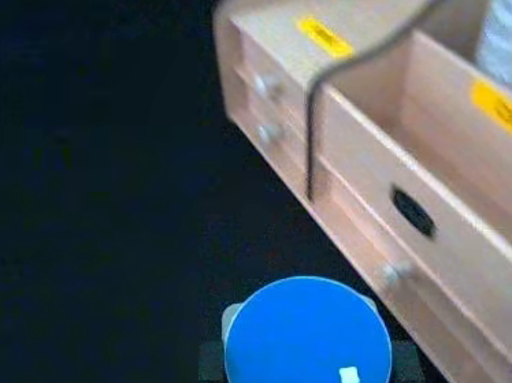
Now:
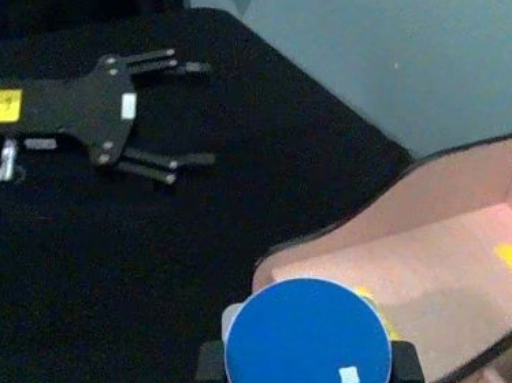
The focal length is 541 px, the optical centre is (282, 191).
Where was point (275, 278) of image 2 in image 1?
[237, 21]
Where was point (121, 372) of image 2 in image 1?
[113, 145]
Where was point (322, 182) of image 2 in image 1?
hidden
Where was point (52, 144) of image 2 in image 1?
out of view
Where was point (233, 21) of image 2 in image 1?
out of view
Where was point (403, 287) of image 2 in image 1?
[348, 15]
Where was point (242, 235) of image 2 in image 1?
[207, 45]
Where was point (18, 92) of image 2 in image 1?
out of view
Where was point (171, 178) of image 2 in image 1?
out of view
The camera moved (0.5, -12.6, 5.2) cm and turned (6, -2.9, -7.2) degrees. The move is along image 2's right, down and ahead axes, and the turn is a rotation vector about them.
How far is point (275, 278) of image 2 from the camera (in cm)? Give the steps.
Same point in image 1: (237, 21)
Lens distortion: small
Without the rotation = (237, 21) rotated by (-6, 2.9, 7.2) degrees = (283, 79)
Parallax in y = 79 − 278 = -199 px
Pixels from centre = 79 − 191 = -112 px
Depth = (focal length × move down − pixels from centre × move ahead) ÷ parallax = (541 × (-12.6) − (-112) × 5.2) ÷ (-199) = (-6816.6 − (-582.4)) ÷ (-199) = -6234.2 ÷ (-199) = 31.3 cm
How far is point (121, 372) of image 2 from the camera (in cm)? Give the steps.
Same point in image 1: (113, 145)
Lens distortion: small
Without the rotation = (113, 145) rotated by (-6, 2.9, 7.2) degrees = (147, 183)
Parallax in y = 183 − 372 = -189 px
Pixels from centre = 183 − 191 = -8 px
Depth = (focal length × move down − pixels from centre × move ahead) ÷ parallax = (541 × (-12.6) − (-8) × 5.2) ÷ (-189) = (-6816.6 − (-41.6)) ÷ (-189) = -6775 ÷ (-189) = 35.8 cm
